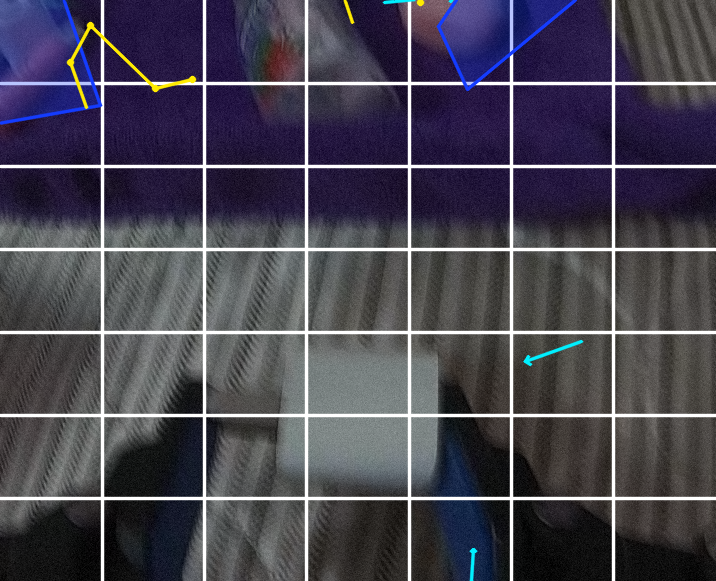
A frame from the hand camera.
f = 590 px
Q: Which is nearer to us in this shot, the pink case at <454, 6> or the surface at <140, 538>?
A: The surface at <140, 538>
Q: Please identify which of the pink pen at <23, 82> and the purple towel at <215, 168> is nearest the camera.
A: The purple towel
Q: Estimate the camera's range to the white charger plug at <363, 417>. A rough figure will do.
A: Approximately 4 in
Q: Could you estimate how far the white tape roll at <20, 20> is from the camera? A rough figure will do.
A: Approximately 8 in
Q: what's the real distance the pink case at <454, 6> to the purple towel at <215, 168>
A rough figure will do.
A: Approximately 4 in
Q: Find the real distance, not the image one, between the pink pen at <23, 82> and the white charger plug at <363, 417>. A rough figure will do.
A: Approximately 8 in
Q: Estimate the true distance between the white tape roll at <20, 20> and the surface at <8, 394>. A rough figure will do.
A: Approximately 6 in
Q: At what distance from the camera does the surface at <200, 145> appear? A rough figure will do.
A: Approximately 6 in
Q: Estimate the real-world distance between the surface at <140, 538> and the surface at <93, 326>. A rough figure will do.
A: Approximately 4 in
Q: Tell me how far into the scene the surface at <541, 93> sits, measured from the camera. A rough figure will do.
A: Approximately 6 in
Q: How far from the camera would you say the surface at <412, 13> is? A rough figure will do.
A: Approximately 7 in
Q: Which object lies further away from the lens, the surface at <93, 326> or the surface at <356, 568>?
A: The surface at <93, 326>
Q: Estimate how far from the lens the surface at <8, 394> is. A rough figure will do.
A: Approximately 6 in
